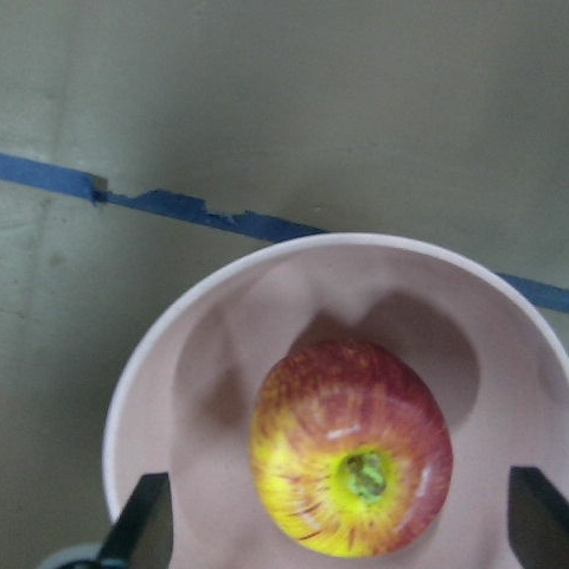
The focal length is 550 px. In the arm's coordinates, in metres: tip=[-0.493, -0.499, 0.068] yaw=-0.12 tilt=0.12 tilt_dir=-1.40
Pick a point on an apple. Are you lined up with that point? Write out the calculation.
Apple: at (351, 464)
Going straight down, the gripper lands at: (330, 462)
Gap right in the picture ≈ 0.006 m
Gap up in the picture ≈ -0.002 m
Picture right, in the arm's axes = (cos(yaw), sin(yaw)) = (cos(-0.12), sin(-0.12)) = (0.993, -0.120)
Picture up, in the arm's axes = (-sin(yaw), cos(yaw)) = (0.120, 0.993)
Move = gap right × picture right + gap up × picture up = 0.006 × (0.993, -0.120) + (-0.002) × (0.120, 0.993) = (0.006, -0.003) m
Goal = tip + move = (-0.493, -0.499) + (0.006, -0.003) = (-0.487, -0.502) m
Distance to move = √(0.006² + (-0.003)²) = 0.007 m
Lined up (within 0.02 m)? 0.007 < 0.02, so yes
